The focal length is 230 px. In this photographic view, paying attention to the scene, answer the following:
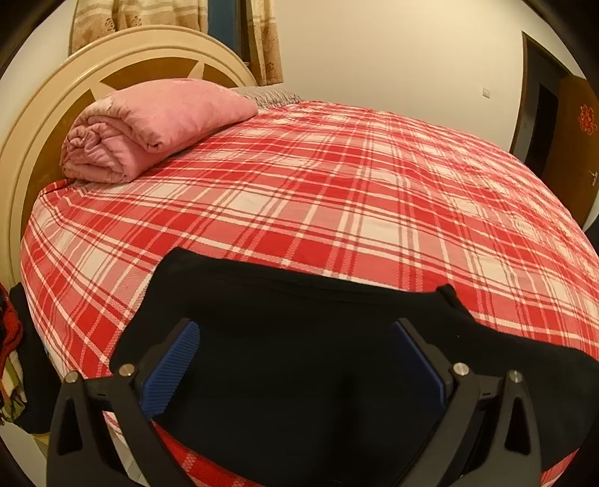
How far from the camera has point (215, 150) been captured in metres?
0.478

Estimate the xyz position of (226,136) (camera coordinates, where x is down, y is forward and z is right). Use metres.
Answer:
(-0.329, 0.553, -0.183)

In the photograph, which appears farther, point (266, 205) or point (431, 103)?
point (431, 103)

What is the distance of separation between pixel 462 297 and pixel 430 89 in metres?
2.093

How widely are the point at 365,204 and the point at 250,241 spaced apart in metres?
0.161

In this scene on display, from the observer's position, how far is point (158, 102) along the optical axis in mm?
351

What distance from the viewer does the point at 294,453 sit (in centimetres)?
9.4

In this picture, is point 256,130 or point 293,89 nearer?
point 256,130

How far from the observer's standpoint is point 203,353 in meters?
0.138

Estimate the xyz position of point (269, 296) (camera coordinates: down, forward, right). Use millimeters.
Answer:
(30, 164, -17)

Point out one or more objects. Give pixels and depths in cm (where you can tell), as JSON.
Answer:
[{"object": "brown door", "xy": [572, 150]}, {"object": "cream headboard", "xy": [33, 142]}, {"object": "rolled pink quilt", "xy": [150, 127], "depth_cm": 32.8}]

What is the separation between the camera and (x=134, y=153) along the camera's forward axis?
356 millimetres

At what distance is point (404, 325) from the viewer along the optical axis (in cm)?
9.7

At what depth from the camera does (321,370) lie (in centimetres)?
13.1

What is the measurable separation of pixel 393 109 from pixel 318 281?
1.944 metres

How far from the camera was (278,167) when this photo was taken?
15.10 inches

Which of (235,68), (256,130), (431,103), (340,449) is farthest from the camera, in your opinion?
(431,103)

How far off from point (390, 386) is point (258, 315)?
103mm
